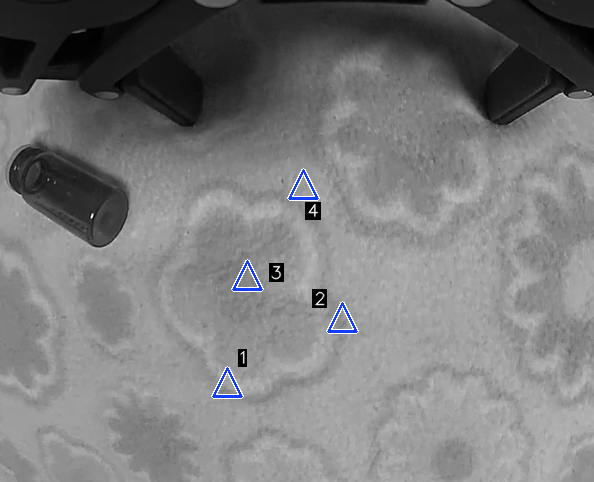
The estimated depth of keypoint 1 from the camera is 14.3 centimeters.
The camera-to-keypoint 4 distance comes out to 13.3 centimeters.
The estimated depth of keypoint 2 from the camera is 13.3 centimeters.
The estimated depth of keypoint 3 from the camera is 13.7 centimeters.
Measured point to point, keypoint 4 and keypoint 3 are 3.4 centimeters apart.
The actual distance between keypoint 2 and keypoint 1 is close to 4.7 centimeters.
